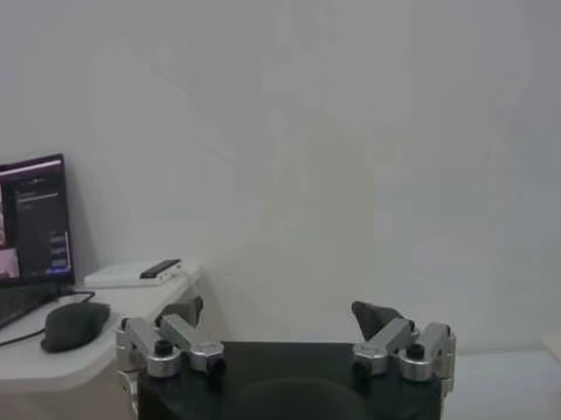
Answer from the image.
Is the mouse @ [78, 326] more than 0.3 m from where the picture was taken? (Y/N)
Y
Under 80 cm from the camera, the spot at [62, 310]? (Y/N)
Y
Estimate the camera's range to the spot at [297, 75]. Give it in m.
approximately 0.63 m
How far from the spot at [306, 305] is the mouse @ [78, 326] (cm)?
approximately 38 cm
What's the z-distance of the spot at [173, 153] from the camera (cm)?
approximately 69 cm
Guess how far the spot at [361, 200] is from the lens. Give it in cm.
approximately 64 cm
